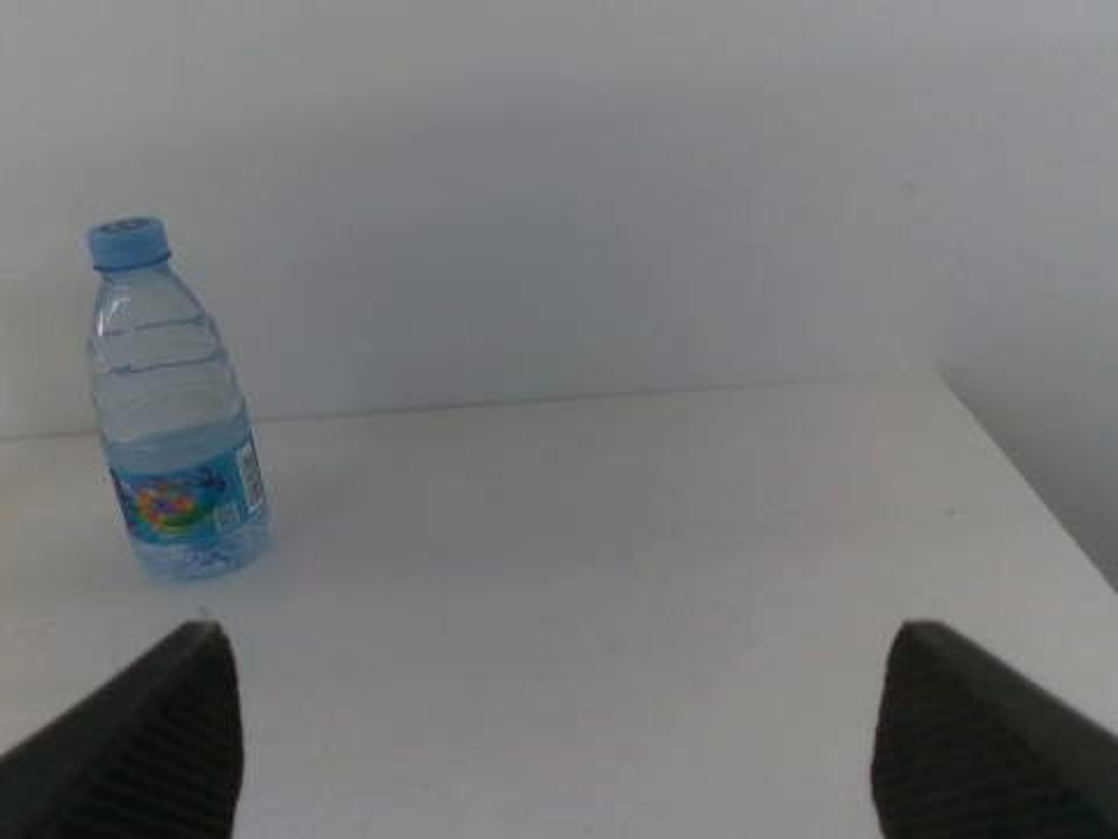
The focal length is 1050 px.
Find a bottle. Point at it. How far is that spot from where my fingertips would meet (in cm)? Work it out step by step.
Where the fingertips would meet: pixel (552, 709), depth ~ 11.9 cm
Bottle: pixel (168, 399), depth ~ 47.5 cm
Forward = object depth - fingertip depth = 47.5 - 11.9 = 35.6 cm
Right of the fingertips ~ -15.1 cm
Down from the fingertips ~ -4.3 cm
Total distance = sqrt(forward**2 + right**2 + down**2) = sqrt(35.6**2 + (-15.1)**2 + (-4.3)**2) = 38.9 cm
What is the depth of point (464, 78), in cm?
57.5
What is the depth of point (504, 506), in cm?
54.4
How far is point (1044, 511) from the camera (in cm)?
49.6
